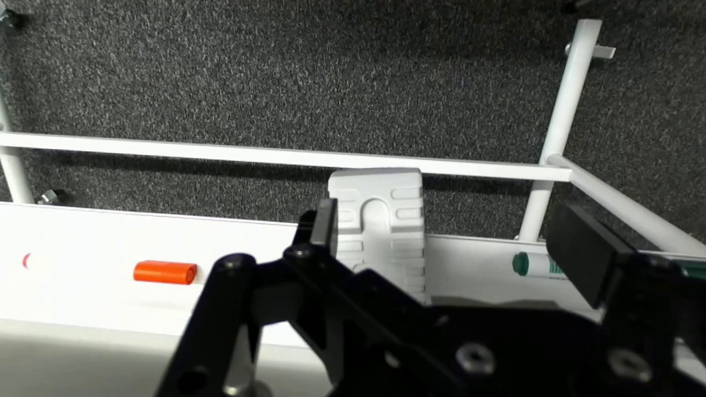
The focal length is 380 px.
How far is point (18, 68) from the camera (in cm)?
93.7
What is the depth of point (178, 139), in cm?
96.9
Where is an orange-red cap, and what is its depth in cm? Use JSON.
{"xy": [153, 271], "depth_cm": 28.9}
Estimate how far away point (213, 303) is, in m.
0.100
